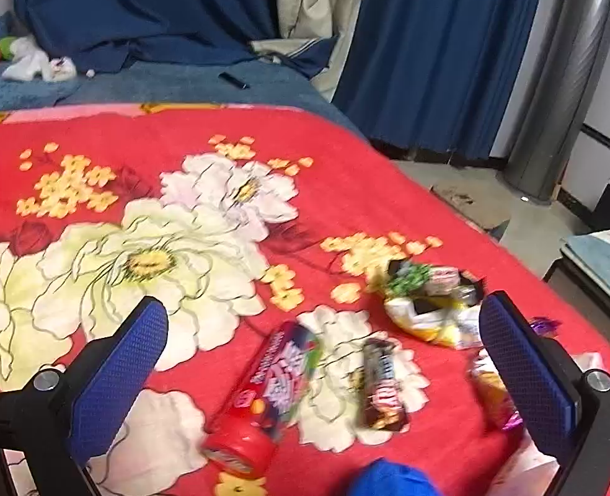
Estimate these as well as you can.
What's the depth to the point at (x=524, y=261)?
152.2 cm
what depth is the point at (x=324, y=17) at
133.9 cm
Which object has the greater depth, the point at (x=38, y=106) or the point at (x=154, y=453)?
the point at (x=38, y=106)
What is the depth value of the point at (x=167, y=351)?
21.2 cm
Camera-to-point at (x=374, y=408) range?
20.4 cm
What is the distance between the camera and the point at (x=499, y=165)?
236.1 cm
